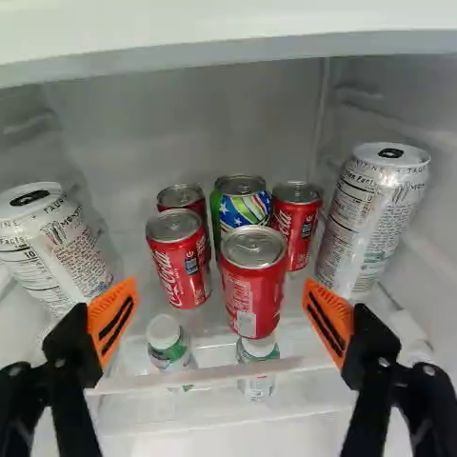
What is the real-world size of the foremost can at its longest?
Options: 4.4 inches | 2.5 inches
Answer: 4.4 inches
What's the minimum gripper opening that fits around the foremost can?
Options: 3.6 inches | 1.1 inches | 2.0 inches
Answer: 2.0 inches
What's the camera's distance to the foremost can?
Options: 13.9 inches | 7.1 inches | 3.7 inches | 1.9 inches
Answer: 7.1 inches
